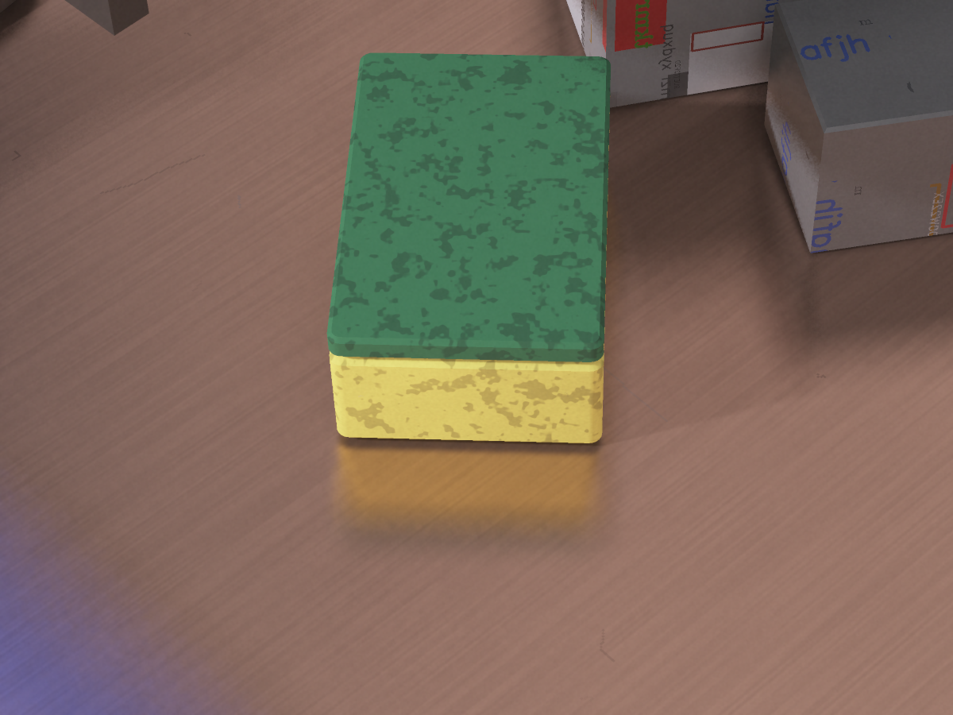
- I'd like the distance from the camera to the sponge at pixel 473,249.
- About 52.2 centimetres.
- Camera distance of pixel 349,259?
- About 52.1 centimetres.
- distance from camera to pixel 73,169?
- About 58.8 centimetres.
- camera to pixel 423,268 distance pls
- About 51.8 centimetres.
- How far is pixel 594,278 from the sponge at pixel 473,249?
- About 2.7 centimetres.
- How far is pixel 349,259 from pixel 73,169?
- About 10.0 centimetres.
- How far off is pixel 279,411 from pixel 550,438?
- About 6.0 centimetres.
